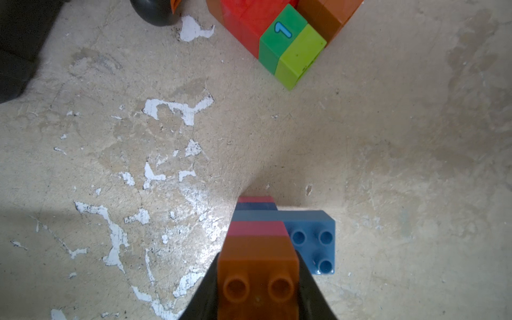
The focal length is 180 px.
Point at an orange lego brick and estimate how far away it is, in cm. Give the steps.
Position in the image: (258, 260)
Edges: (217, 277), (298, 277)
Span in the image = 298 - 217 = 81 px
Physical span ≈ 3.2 cm
Distance from the camera = focal length · physical span / span in the image = 180 · 3.2 / 81 = 7.1 cm
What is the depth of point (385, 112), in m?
0.17
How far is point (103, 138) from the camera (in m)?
0.16
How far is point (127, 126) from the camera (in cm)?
16.0
